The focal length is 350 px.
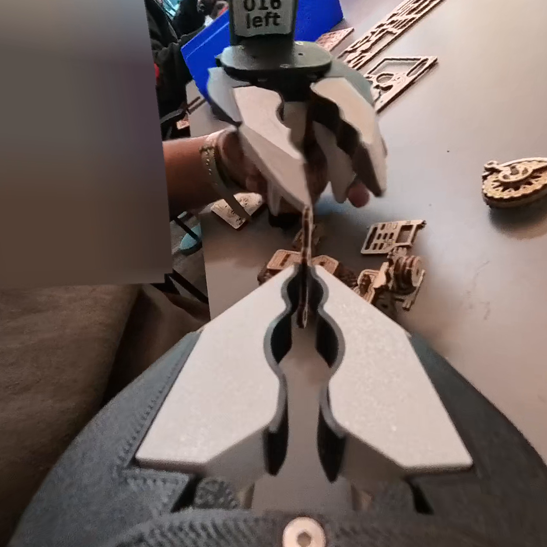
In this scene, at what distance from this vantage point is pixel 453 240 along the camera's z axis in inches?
8.03

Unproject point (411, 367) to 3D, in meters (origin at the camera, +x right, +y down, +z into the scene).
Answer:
(0.034, 0.023, 0.080)

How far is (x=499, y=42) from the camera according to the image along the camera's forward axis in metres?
0.313

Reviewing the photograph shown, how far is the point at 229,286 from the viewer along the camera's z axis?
310 mm

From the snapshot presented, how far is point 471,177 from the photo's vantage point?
22.8 cm

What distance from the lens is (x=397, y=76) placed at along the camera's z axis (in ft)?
1.237

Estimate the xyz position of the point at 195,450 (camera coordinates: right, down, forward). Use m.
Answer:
(-0.014, 0.033, 0.065)

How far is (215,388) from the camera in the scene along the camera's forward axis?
7.8 centimetres

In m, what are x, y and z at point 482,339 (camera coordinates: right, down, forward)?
(0.100, 0.032, 0.156)

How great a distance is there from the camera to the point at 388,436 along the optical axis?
0.064m

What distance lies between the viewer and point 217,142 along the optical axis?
12.24 inches

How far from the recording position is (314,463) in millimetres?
166
